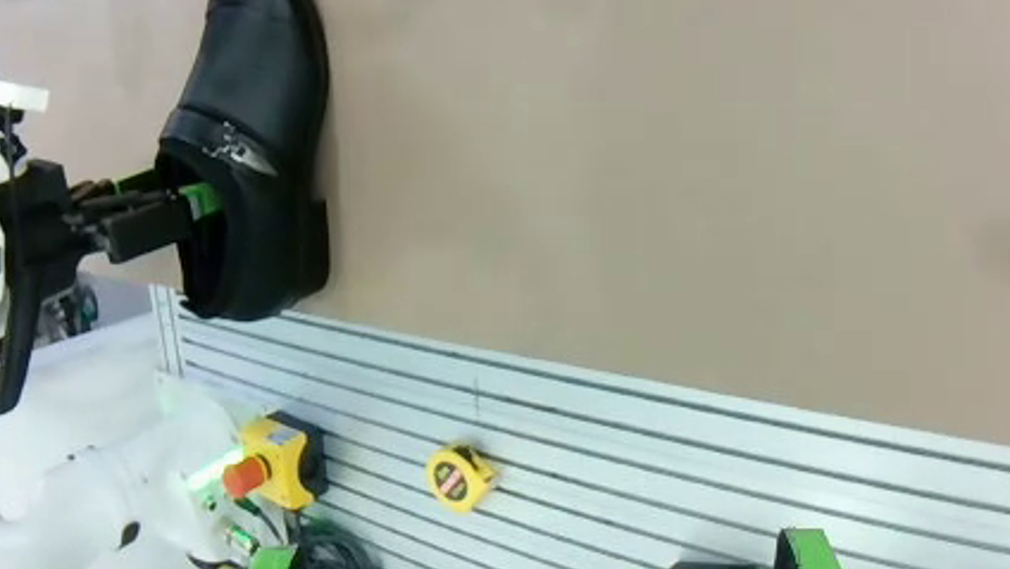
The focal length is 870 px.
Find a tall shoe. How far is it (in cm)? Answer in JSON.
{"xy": [246, 124], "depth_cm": 51.7}
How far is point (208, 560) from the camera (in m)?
0.979
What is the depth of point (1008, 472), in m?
0.491
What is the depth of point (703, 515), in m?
0.641
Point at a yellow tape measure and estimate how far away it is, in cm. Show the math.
Position in the image: (463, 477)
Opposite edges: (437, 453), (482, 498)
Size in the image = sqrt((482 - 437)**2 + (498 - 453)**2) = 64 px
Real size ~ 5.7 cm
Depth = focal length * real size / size in the image = 870 * 5.7 / 64 = 77.5 cm
